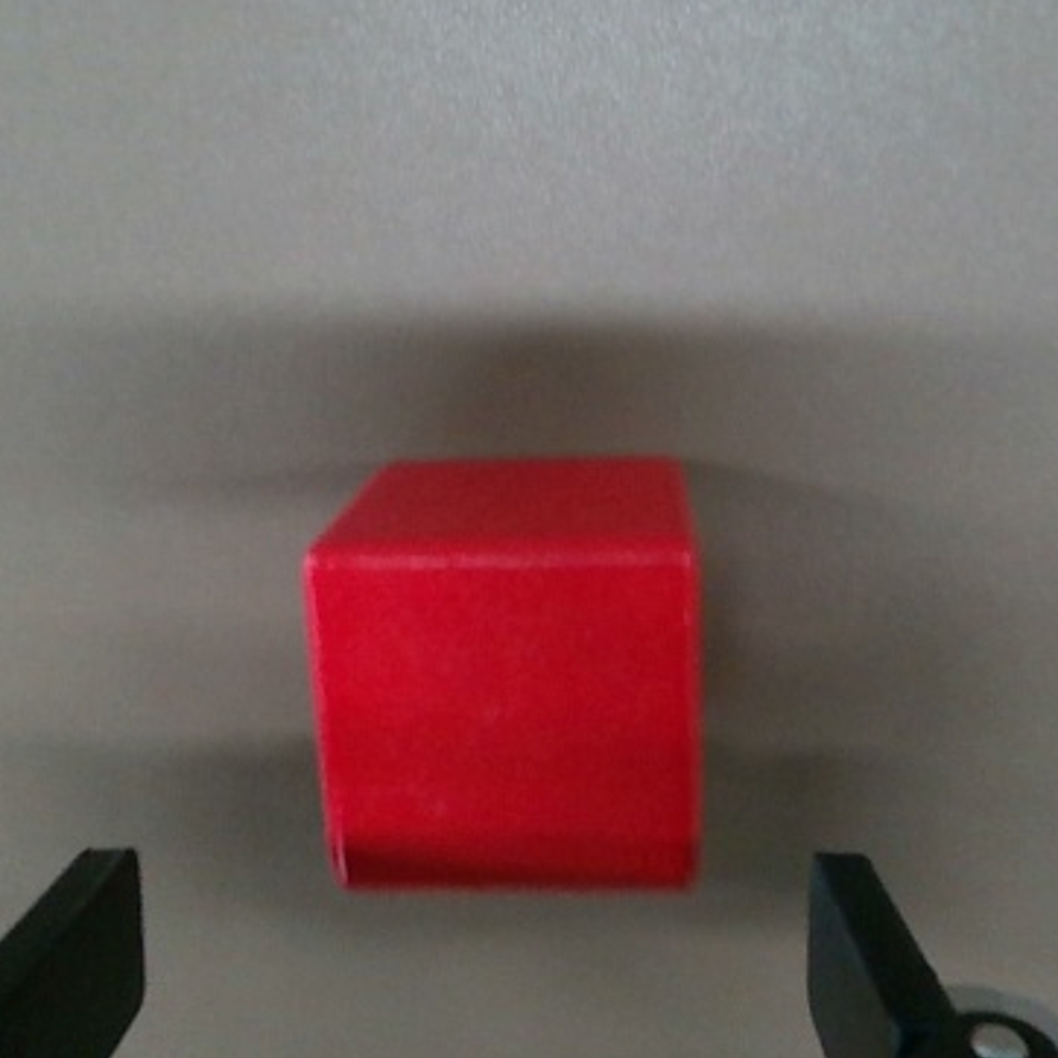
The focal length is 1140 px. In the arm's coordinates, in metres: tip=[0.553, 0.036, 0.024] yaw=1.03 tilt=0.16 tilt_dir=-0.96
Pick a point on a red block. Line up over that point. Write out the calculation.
Red block: at (498, 606)
Where the gripper would land: (503, 761)
Gap right in the picture ≈ 0.007 m
Gap up in the picture ≈ 0.047 m
Picture right, in the arm's axes = (cos(yaw), sin(yaw)) = (cos(1.03), sin(1.03)) = (0.515, 0.857)
Picture up, in the arm's axes = (-sin(yaw), cos(yaw)) = (-0.857, 0.515)
Move = gap right × picture right + gap up × picture up = 0.007 × (0.515, 0.857) + 0.047 × (-0.857, 0.515) = (-0.037, 0.030) m
Target = tip + move = (0.553, 0.036) + (-0.037, 0.030) = (0.516, 0.066) m
Distance to move = √((-0.037)² + 0.030²) = 0.048 m
Lined up before moving (within 0.02 m)? 0.048 ≥ 0.02, so no
